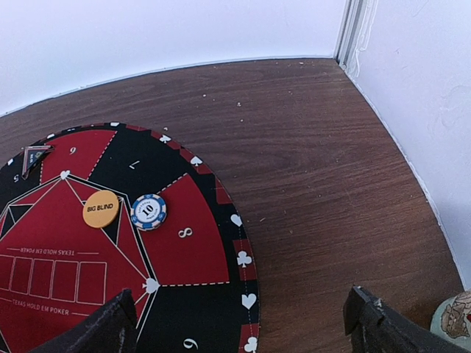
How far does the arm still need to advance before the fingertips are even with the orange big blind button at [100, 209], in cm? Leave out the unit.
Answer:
15.4
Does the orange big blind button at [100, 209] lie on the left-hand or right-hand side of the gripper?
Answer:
left
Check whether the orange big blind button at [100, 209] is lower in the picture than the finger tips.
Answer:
no
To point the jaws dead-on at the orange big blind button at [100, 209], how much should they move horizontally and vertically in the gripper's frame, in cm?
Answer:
left: 16.1, then down: 5.2
